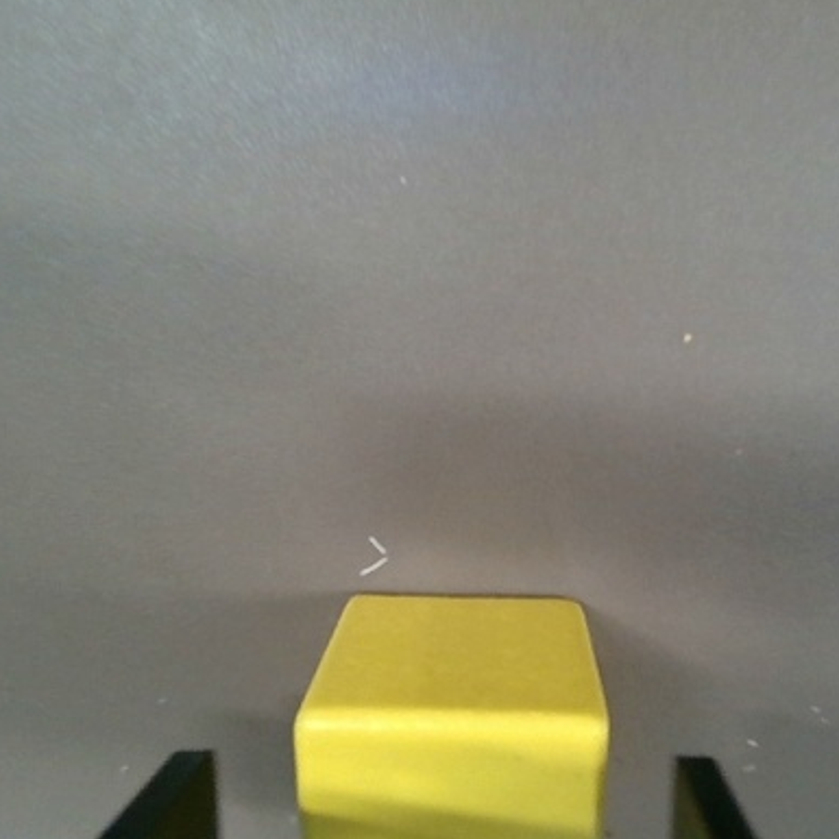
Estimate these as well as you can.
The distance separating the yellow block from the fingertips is four centimetres.
